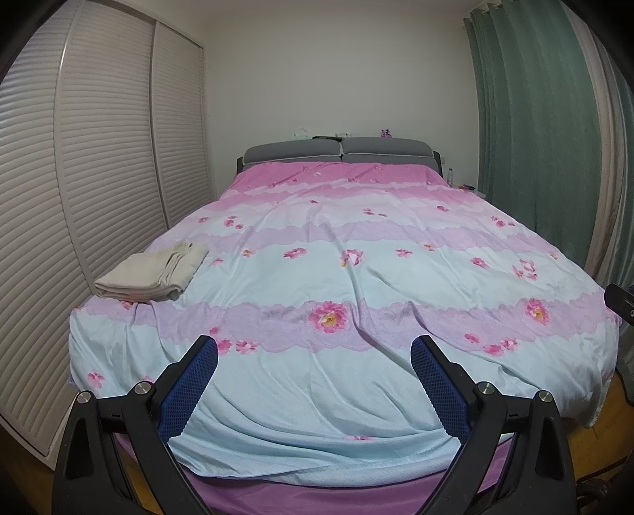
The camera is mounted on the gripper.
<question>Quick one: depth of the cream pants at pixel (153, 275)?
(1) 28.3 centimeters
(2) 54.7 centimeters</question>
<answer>2</answer>
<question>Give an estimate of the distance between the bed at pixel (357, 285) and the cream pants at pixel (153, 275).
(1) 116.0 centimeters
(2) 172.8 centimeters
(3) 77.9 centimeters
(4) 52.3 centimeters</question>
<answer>4</answer>
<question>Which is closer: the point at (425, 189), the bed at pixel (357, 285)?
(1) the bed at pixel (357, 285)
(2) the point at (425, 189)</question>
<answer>1</answer>
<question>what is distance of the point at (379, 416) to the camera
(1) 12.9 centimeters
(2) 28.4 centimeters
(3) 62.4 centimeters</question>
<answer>2</answer>
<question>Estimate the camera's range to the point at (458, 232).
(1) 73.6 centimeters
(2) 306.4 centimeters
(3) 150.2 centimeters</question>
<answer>1</answer>
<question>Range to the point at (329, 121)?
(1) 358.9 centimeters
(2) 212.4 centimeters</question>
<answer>2</answer>
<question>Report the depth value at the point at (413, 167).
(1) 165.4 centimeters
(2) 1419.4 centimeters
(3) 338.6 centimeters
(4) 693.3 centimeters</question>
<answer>1</answer>
